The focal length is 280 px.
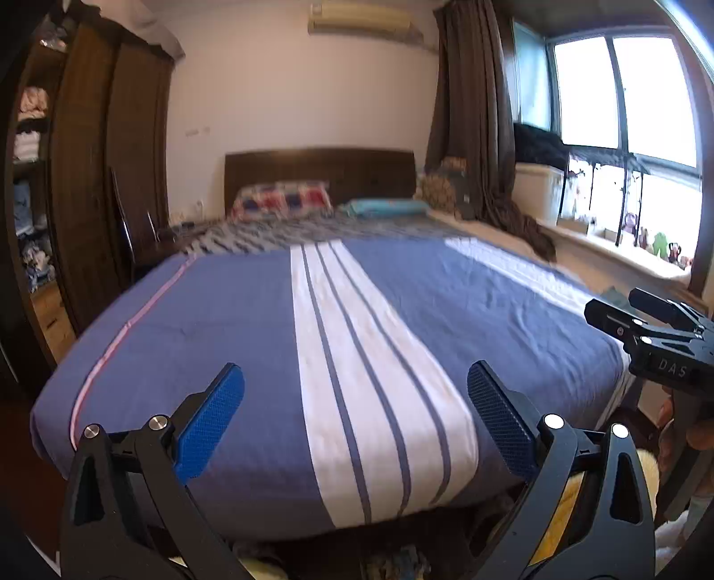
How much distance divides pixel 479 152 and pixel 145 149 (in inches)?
90.66

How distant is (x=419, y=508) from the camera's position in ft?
1.022

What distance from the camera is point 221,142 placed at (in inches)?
66.86

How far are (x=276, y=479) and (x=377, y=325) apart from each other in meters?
0.325

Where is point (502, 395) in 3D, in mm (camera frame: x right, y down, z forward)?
(49, 36, 78)

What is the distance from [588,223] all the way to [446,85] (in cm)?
155.5

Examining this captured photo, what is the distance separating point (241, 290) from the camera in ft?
2.123

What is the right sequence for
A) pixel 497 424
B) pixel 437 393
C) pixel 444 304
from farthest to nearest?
pixel 444 304 → pixel 437 393 → pixel 497 424

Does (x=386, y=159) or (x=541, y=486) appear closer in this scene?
(x=541, y=486)

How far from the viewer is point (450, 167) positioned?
179.2 cm

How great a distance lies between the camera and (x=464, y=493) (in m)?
0.315

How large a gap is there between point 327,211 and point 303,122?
827mm

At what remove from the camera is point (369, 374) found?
37.6 cm

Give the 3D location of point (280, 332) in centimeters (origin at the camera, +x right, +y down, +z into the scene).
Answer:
(-14.0, 8.0, 47.8)

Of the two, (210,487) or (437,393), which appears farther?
(437,393)

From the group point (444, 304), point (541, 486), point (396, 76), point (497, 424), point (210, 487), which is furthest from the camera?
point (396, 76)

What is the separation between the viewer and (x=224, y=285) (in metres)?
0.677

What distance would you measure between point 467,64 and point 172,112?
2.244 m

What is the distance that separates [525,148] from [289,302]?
1.579 meters

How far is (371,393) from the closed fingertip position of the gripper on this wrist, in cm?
23.2

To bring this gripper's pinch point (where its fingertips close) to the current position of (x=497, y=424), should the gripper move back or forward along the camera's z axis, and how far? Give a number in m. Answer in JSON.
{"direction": "back", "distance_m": 0.054}

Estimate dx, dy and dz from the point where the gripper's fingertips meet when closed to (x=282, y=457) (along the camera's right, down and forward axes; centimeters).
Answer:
(-8.3, 15.1, 12.1)

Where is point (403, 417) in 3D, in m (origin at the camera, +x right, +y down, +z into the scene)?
(0.054, 0.155, 0.299)

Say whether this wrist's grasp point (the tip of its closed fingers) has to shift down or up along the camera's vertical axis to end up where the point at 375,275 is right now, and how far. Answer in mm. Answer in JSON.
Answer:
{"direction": "up", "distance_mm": 69}

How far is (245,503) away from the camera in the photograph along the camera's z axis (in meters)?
0.220

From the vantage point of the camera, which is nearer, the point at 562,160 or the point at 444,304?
the point at 444,304

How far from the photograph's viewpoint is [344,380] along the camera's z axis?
1.194 feet
